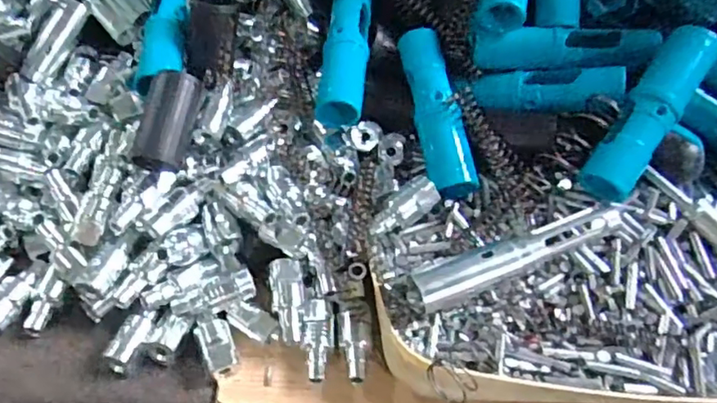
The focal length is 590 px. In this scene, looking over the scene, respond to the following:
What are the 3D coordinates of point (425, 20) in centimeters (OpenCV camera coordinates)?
(4.9, -13.6, 44.2)

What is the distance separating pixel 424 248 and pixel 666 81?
191 mm

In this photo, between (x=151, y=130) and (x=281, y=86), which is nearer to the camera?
(x=151, y=130)

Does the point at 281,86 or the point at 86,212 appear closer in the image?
the point at 86,212

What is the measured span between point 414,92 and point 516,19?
0.276ft

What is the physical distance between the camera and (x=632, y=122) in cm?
38.1

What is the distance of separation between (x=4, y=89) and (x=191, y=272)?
211 millimetres

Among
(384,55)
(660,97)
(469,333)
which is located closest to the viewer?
(469,333)

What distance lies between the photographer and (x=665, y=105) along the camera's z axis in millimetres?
384

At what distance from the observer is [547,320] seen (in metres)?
0.358

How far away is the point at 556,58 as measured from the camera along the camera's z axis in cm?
42.5

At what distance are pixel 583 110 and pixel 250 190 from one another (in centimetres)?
22.7

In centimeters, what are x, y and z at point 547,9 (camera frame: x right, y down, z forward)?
(13.7, -14.1, 43.9)

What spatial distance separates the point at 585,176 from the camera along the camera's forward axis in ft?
1.269

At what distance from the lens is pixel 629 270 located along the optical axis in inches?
14.62

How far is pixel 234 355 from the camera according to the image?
1.172ft

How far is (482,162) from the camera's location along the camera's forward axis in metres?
0.405

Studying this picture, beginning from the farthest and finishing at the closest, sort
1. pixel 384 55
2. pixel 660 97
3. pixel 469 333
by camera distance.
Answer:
pixel 384 55 > pixel 660 97 > pixel 469 333

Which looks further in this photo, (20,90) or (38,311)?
(20,90)

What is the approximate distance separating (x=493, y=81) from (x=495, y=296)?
16.2cm

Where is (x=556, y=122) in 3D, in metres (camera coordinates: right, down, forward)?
(0.131, -0.054, 0.407)

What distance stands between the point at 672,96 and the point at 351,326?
0.249 metres

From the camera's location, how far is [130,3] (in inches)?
18.01
